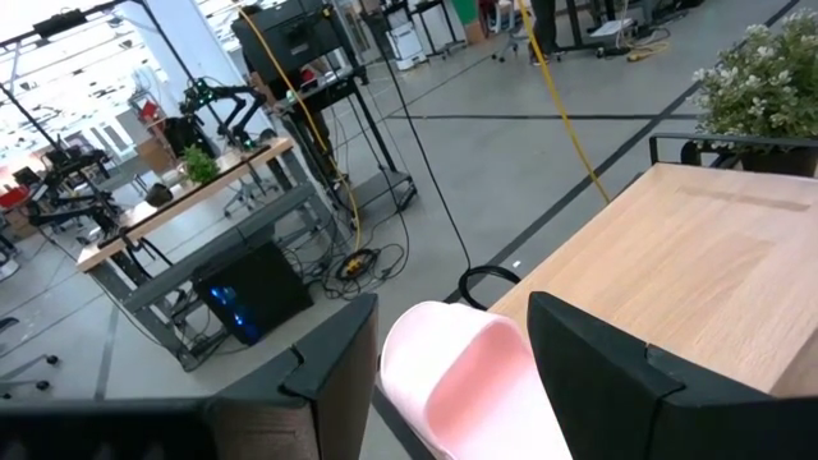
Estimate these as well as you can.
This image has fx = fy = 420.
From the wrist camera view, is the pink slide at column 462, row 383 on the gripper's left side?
no
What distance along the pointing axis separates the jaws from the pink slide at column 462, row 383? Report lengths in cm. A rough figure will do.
12cm
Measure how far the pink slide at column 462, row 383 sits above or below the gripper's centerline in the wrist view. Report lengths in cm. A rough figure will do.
down by 13cm
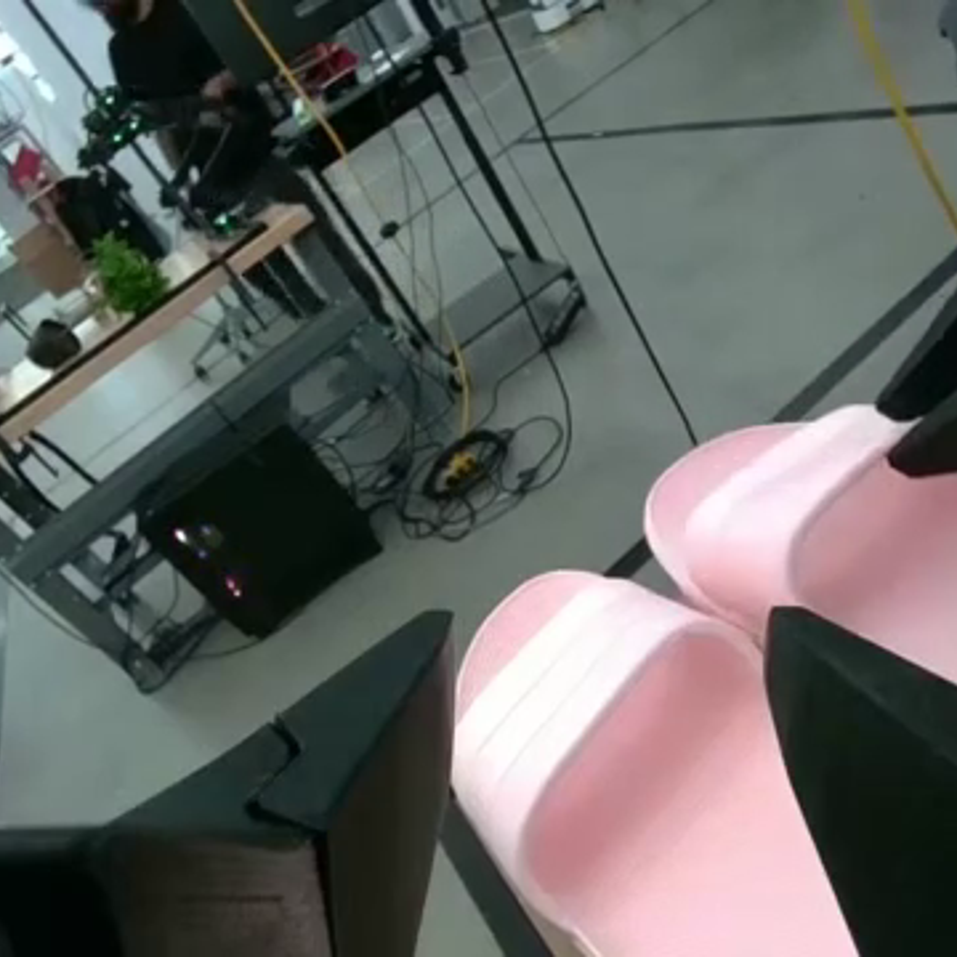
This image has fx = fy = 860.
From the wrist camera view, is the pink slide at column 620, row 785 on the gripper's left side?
no
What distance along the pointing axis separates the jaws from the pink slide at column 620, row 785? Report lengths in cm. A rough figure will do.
10cm
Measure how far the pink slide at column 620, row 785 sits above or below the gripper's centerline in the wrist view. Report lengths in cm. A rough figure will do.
down by 10cm
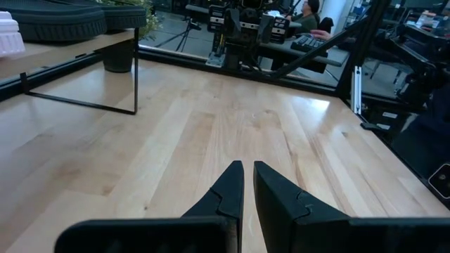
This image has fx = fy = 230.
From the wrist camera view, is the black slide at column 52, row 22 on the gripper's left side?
yes
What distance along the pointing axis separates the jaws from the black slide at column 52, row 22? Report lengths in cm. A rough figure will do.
13cm
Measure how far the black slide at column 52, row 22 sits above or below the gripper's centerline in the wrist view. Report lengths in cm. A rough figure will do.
up by 8cm
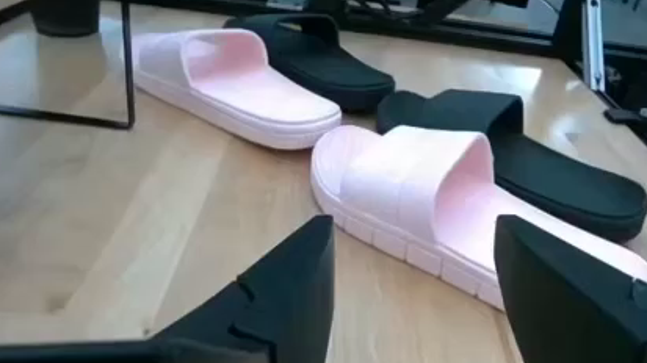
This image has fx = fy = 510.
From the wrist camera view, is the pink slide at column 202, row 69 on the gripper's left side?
yes
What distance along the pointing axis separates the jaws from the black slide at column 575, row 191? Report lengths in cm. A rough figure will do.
25cm
